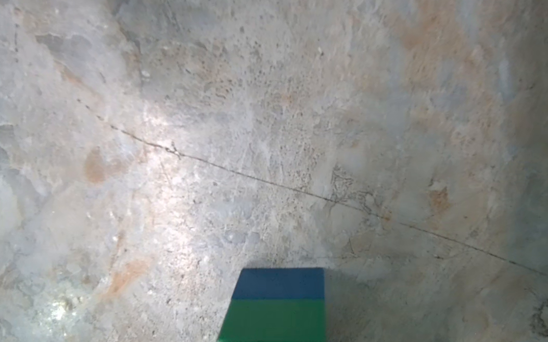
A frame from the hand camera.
Question: How far away does the surface at (x=530, y=80) sit from the point where this was shot?
(1) 4.9 cm
(2) 23.1 cm
(3) 10.6 cm
Answer: 3

Question: In this picture, how far from the camera is the surface at (x=513, y=27)?
(1) 15.3 cm
(2) 10.3 cm
Answer: 2

Question: What's farther from the viewpoint: the surface at (x=341, y=32) or the surface at (x=182, y=318)?
(1) the surface at (x=182, y=318)
(2) the surface at (x=341, y=32)
Answer: 1

